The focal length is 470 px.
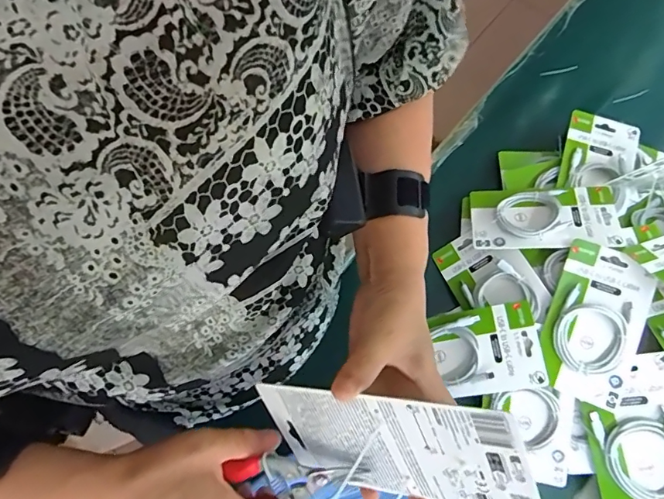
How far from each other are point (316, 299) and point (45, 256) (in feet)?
0.85

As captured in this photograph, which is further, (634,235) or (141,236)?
(634,235)

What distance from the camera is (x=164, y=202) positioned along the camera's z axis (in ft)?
0.65

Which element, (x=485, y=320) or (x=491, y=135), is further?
(x=491, y=135)

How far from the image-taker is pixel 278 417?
34.1 centimetres

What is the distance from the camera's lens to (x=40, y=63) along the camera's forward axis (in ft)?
0.52

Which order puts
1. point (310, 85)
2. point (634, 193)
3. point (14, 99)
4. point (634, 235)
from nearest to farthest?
point (14, 99)
point (310, 85)
point (634, 235)
point (634, 193)

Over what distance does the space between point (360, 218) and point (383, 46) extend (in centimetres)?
12.3

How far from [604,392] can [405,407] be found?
36.8 cm

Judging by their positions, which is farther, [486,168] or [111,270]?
[486,168]

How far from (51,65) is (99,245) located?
6.6 cm

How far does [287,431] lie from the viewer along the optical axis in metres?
0.35

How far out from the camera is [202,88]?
0.612 ft

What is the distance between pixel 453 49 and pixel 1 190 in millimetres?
283

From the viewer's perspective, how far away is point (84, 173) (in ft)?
0.59

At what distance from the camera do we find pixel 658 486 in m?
0.47

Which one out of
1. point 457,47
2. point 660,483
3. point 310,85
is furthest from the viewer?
point 660,483

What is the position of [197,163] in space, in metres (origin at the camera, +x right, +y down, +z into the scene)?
(-0.055, -0.035, 0.197)

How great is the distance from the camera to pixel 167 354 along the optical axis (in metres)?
0.29

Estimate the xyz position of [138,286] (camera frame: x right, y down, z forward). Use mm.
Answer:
(-83, 16, 204)

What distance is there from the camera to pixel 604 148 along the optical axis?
2.113ft

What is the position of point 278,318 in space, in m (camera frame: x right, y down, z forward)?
(-0.035, 0.046, 0.312)

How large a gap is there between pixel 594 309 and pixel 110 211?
527 millimetres
